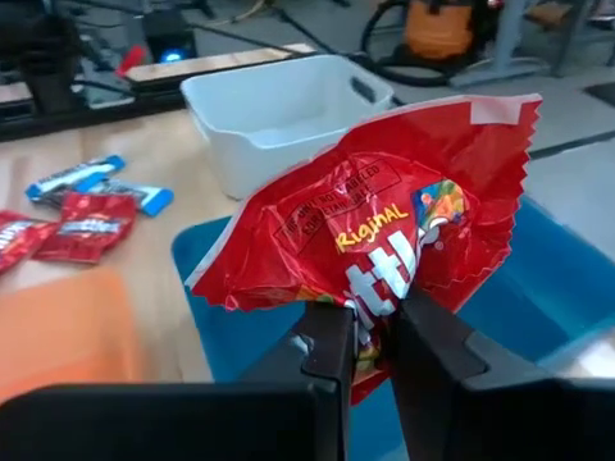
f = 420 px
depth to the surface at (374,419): 25cm
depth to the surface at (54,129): 53cm
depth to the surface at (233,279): 10cm
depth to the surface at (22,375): 28cm
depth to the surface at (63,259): 36cm
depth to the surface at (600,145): 207cm
